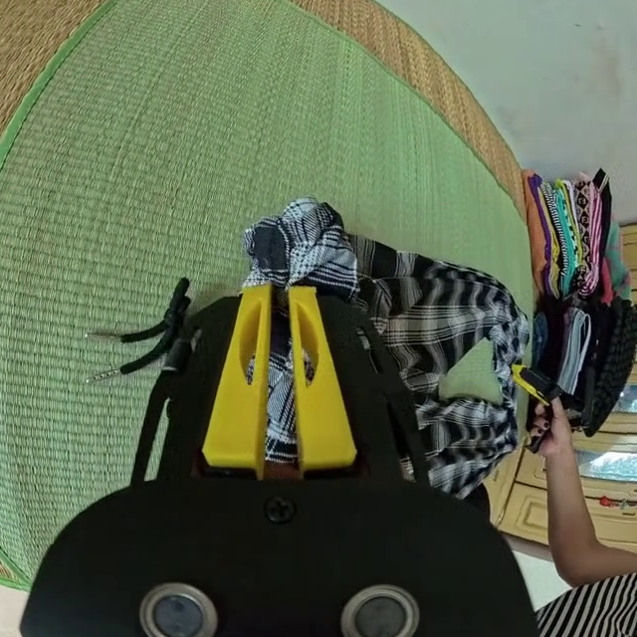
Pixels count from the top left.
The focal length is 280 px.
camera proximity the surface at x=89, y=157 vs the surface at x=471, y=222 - The surface at x=89, y=157.
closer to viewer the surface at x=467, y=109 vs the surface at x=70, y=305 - The surface at x=70, y=305.
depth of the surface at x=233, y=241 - 201 millimeters.
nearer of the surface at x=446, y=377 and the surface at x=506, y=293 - The surface at x=446, y=377.
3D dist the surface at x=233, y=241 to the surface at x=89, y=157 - 129 millimeters.
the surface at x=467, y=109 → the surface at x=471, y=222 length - 350 millimeters.
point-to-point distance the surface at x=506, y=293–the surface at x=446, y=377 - 260 millimeters.
